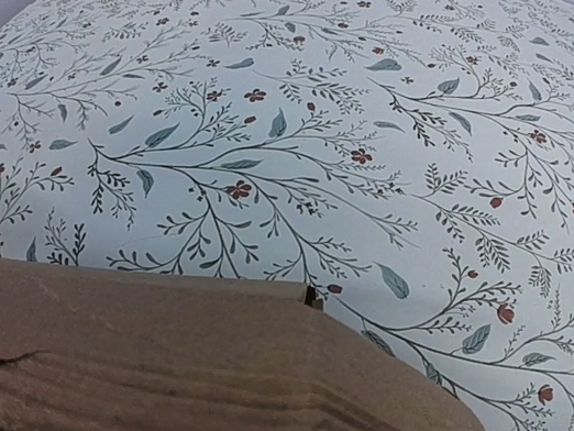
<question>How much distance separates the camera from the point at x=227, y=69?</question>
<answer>Approximately 32.3 centimeters.</answer>
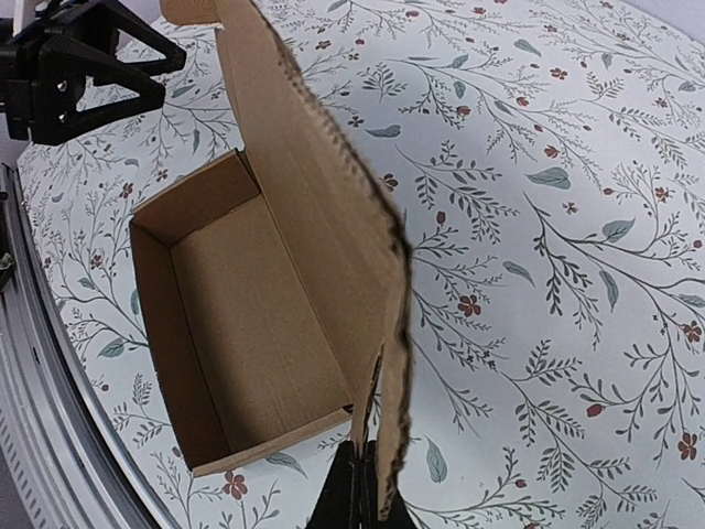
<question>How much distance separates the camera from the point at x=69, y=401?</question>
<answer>Approximately 25.0 centimeters.</answer>
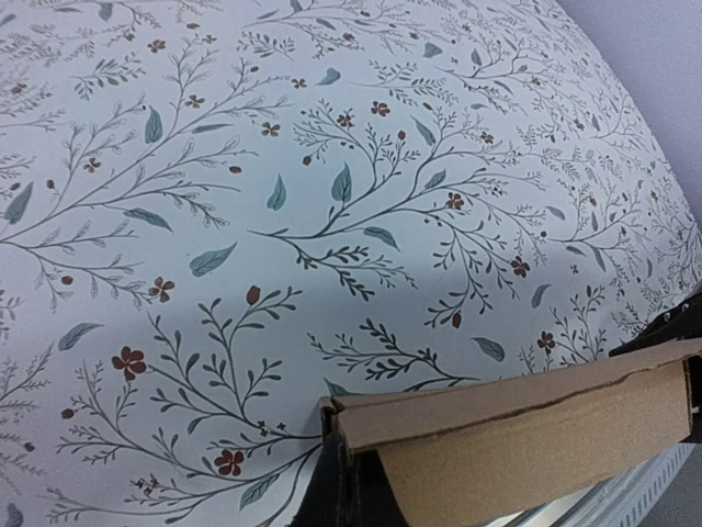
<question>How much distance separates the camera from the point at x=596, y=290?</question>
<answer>Approximately 29.4 centimeters.</answer>
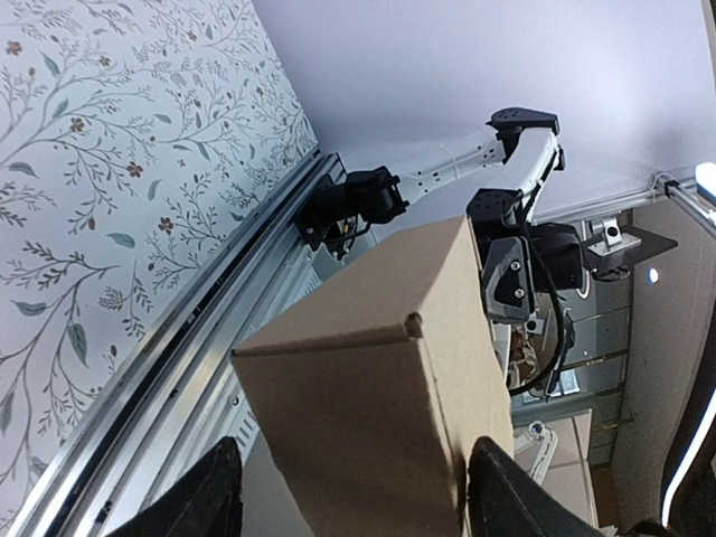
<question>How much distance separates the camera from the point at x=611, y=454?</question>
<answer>Approximately 467.6 centimeters.</answer>
